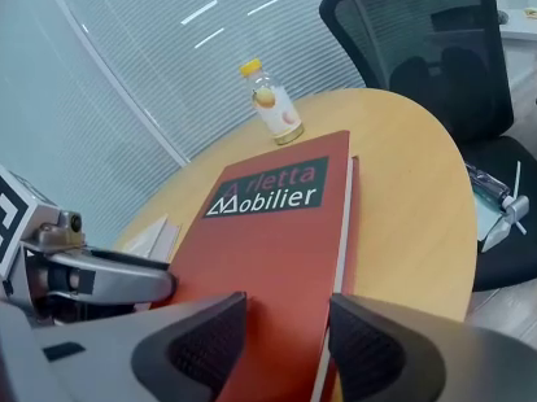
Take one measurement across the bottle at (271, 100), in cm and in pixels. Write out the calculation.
True size ~ 6.4 cm
Endpoints: (255, 109), (285, 93)
Apparent size = sqrt((285 - 255)**2 + (109 - 93)**2) = 34 px
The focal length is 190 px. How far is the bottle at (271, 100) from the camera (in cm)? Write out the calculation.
Depth = focal length * true size / apparent size = 190 * 6.4 / 34 = 35.8 cm
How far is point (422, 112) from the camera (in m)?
0.25
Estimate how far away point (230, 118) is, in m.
0.85
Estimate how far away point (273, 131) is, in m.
0.39
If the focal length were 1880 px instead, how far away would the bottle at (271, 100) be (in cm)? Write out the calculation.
Depth = focal length * true size / apparent size = 1880 * 6.4 / 34 = 353.9 cm
